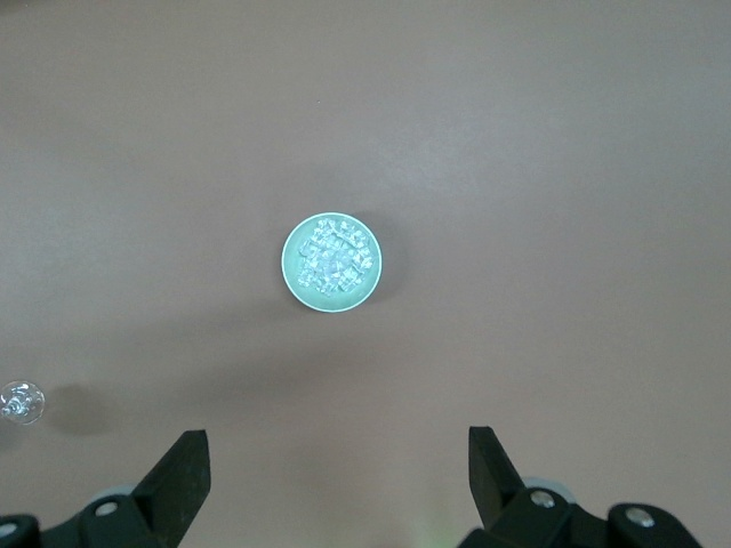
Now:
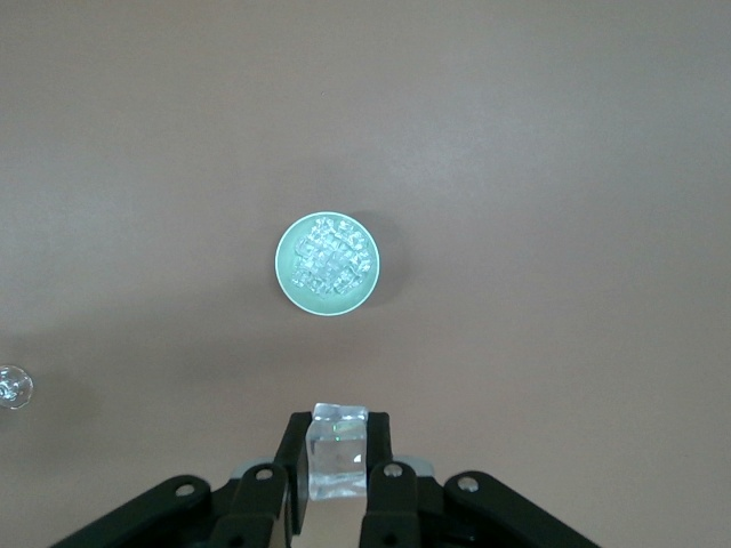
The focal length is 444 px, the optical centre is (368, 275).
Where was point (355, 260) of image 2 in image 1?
[358, 258]
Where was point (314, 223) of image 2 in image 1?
[316, 224]
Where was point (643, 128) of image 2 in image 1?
[619, 121]
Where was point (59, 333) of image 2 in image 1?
[70, 346]
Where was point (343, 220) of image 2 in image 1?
[344, 220]
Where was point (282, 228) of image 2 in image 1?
[286, 231]
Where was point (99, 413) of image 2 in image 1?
[112, 423]
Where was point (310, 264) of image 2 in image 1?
[314, 264]
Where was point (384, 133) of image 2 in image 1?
[378, 136]
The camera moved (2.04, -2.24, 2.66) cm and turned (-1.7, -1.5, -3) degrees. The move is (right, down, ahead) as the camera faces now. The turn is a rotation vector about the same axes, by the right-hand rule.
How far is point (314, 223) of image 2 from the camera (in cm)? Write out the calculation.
Match in image 1: (316, 224)
Lens distortion: small
Corrected for the turn = (316, 224) rotated by (1.7, 1.5, 3) degrees = (331, 208)
Parallax in x = 331 - 314 = 17 px
Pixels from centre = 331 - 368 = -37 px
Depth = (focal length × move right - pixels from centre × move ahead) / parallax = (444 × 2.04 - (-37) × 2.66) / 17 = (905.76 - (-98.42)) / 17 = 1004.18 / 17 = 59.1 cm
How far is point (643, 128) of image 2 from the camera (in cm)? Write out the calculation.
Match in image 1: (619, 121)
Lens distortion: small
Corrected for the turn = (619, 121) rotated by (1.7, 1.5, 3) degrees = (646, 118)
Parallax in y = 118 - 128 = -10 px
Pixels from centre = 118 - 275 = -157 px
Depth = (focal length × move down - pixels from centre × move ahead) / parallax = (444 × (-2.24) - (-157) × 2.66) / (-10) = (-994.56 - (-417.62)) / (-10) = -576.94 / (-10) = 57.7 cm
